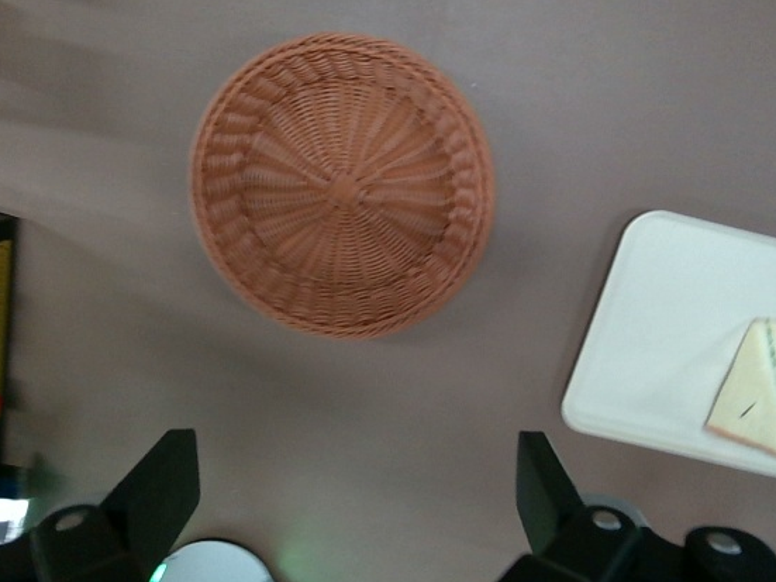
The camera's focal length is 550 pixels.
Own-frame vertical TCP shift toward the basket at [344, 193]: up
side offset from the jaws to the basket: 1.8 in left
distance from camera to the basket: 22.2 in
